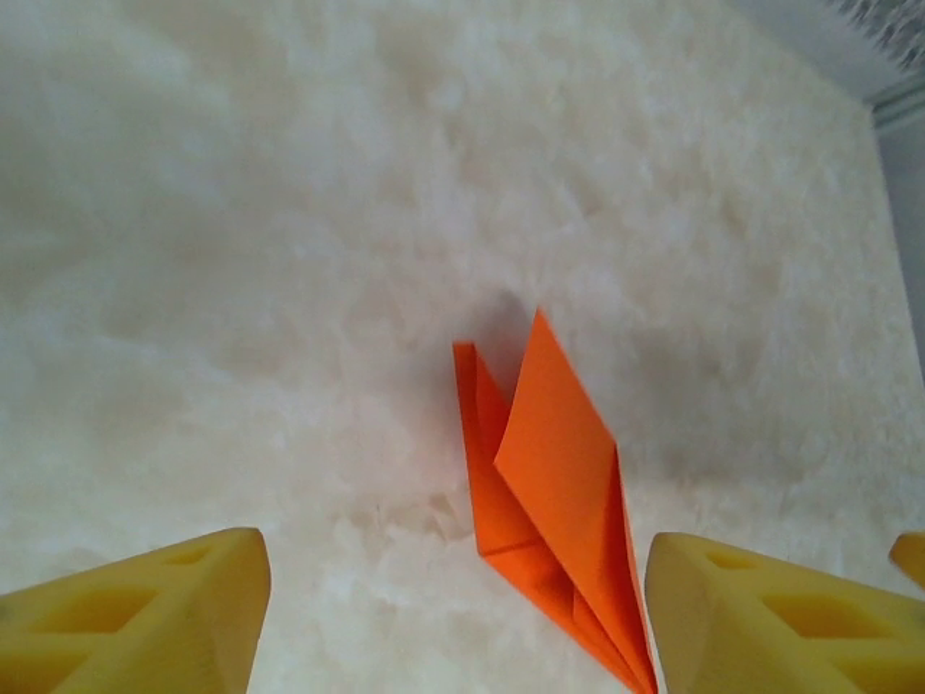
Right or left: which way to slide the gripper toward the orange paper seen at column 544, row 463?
right
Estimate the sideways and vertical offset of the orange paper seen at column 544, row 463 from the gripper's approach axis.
right 1.4 inches, then down 2.8 inches
